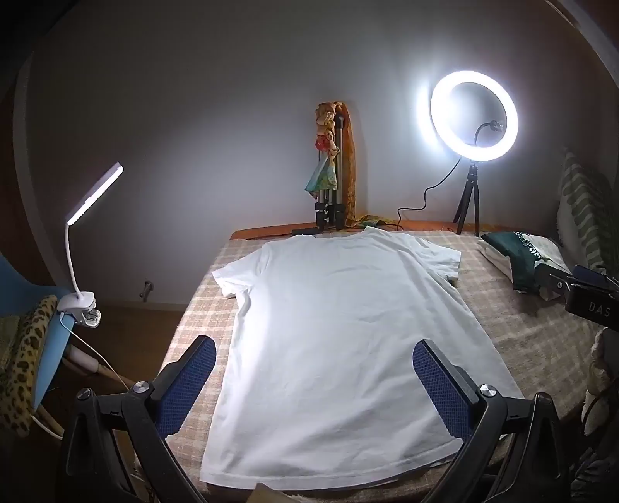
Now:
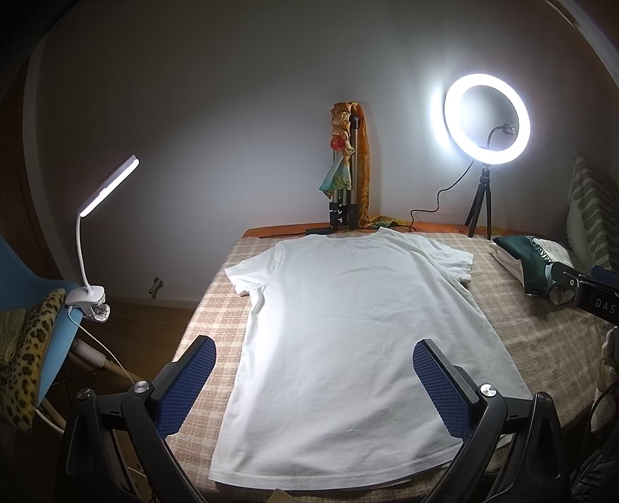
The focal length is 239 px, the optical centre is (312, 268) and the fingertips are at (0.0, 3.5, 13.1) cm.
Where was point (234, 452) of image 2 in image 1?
[224, 453]
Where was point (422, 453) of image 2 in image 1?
[409, 453]
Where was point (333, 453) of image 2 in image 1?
[320, 453]
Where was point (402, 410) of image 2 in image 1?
[389, 410]
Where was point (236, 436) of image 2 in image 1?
[226, 438]
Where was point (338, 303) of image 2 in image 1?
[324, 304]
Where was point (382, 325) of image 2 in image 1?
[368, 325]
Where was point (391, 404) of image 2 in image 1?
[377, 405]
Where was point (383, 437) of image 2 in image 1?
[370, 437]
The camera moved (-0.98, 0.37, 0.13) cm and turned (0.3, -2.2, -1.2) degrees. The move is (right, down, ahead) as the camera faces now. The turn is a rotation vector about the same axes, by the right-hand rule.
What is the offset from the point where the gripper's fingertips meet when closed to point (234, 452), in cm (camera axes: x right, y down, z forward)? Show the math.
In image 1: (224, 453)
Lens distortion: too large to triangulate
Depth ~ 19.2 cm
Right of the camera ~ -8.5 cm
Down from the camera ~ 20.1 cm
From the fingertips = (right, down, depth) - fingertips = (-8.5, 20.1, 19.2) - (0.0, 3.5, 13.1) = (-8.5, 16.6, 6.1) cm
Between the fingers? no
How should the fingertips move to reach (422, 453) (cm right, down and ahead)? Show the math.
In image 1: (409, 453)
Lens distortion: too large to triangulate
Depth ~ 17.5 cm
Right of the camera ~ 11.7 cm
Down from the camera ~ 19.7 cm
From the fingertips = (right, down, depth) - fingertips = (11.7, 19.7, 17.5) - (0.0, 3.5, 13.1) = (11.7, 16.2, 4.4) cm
Between the fingers? no
